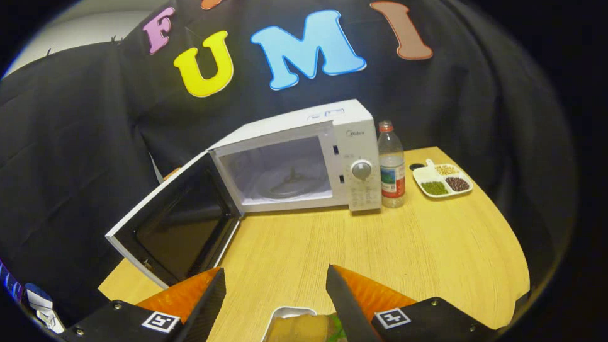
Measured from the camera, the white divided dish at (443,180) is 18.6 inches away.
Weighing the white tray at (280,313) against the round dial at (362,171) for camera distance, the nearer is the white tray.
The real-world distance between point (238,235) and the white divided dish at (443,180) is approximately 22.8 inches.
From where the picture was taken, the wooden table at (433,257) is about 11.5 inches away.
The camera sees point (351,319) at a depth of 3.0 inches.
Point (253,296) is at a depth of 12.0 inches.
